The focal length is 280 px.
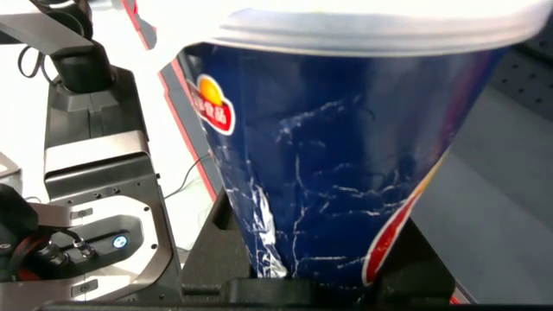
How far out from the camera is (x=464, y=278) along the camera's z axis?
0.23 m

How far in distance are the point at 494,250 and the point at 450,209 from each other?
0.05m

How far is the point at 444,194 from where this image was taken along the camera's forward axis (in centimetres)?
29.0

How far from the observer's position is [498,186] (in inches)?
11.90

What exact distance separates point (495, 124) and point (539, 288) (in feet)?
0.69

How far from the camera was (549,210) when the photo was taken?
0.29 metres

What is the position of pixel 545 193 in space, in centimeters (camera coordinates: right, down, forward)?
(29.3, 3.9, 30.1)

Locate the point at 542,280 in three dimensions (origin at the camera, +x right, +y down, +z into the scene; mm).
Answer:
(230, 106, 240)

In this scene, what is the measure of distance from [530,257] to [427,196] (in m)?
0.10

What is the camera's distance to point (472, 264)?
24.4 centimetres

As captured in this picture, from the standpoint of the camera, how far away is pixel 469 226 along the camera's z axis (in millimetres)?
268

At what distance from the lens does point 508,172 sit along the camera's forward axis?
1.036 feet

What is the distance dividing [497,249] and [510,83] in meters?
0.27

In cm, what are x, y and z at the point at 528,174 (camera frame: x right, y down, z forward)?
(28.8, 2.1, 31.6)

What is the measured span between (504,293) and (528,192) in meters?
0.13

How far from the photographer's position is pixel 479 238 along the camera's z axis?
0.26 meters

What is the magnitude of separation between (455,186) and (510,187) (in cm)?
6.3

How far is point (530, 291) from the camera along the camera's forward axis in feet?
0.77
